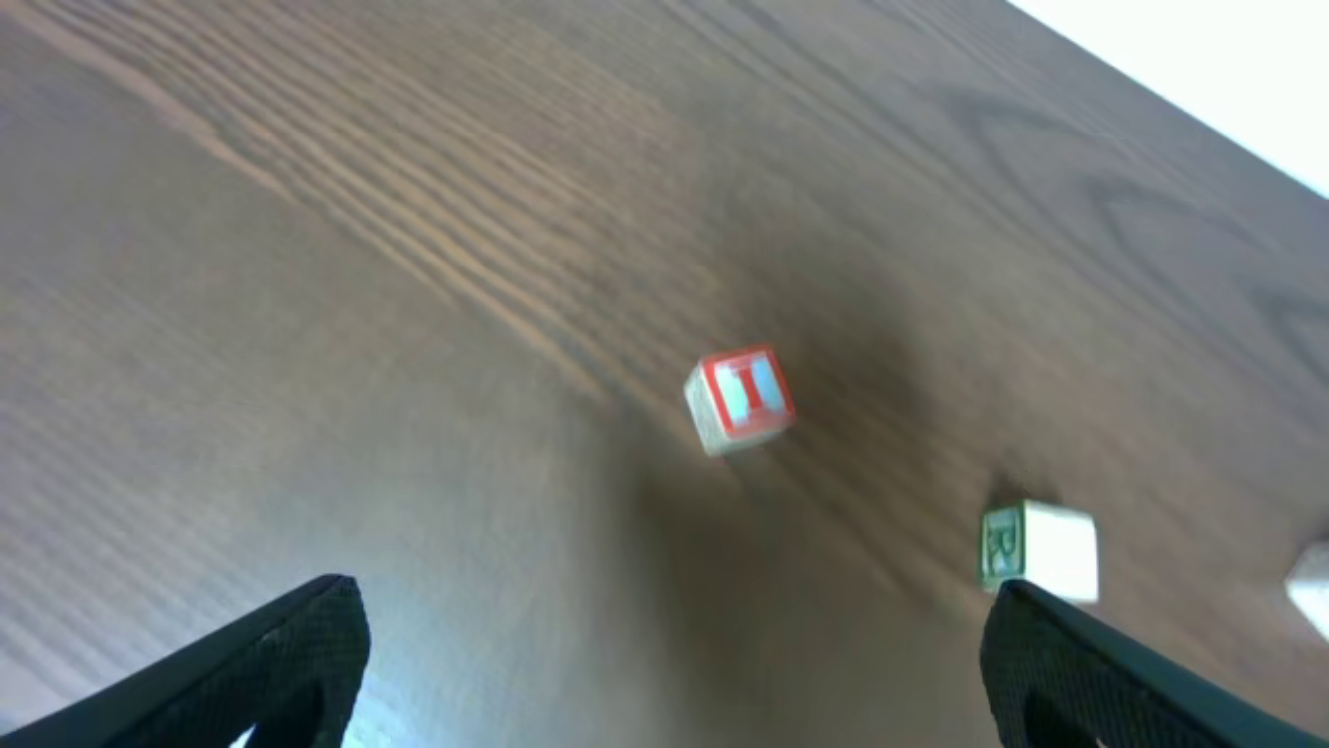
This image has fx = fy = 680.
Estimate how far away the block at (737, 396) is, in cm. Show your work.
Physical size ≈ 3.6 cm
Edges: (723, 353), (753, 444)
Size in pixels = √((753 − 723)² + (444 − 353)²) = 96 px
Depth = focal length × physical size ÷ size in pixels = 680 × 3.6 ÷ 96 = 25.5 cm
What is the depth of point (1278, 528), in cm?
31.9
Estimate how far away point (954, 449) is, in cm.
29.7
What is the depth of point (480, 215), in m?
0.29
